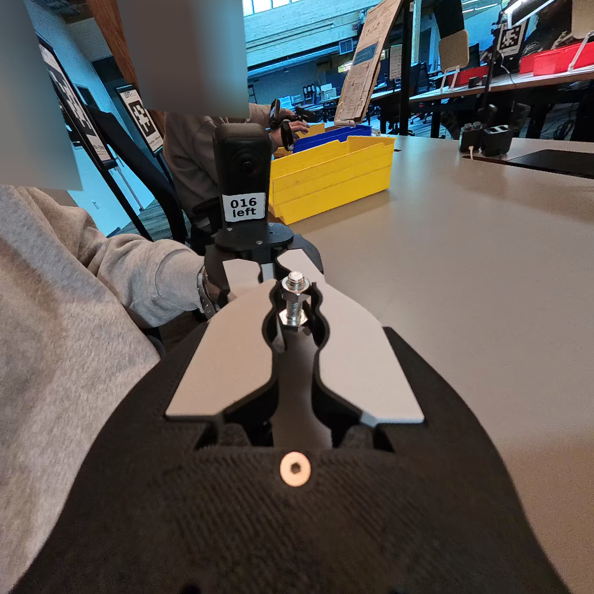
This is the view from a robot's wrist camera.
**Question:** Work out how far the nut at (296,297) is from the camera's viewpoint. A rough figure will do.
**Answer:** I'd estimate 14 centimetres.

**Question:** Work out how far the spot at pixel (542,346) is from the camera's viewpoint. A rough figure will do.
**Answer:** I'd estimate 21 centimetres.

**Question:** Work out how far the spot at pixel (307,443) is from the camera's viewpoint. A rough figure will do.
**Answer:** I'd estimate 20 centimetres.

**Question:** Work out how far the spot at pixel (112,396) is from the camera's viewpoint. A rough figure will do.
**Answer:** I'd estimate 24 centimetres.

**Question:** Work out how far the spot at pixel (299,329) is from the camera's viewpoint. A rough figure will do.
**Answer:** I'd estimate 16 centimetres.

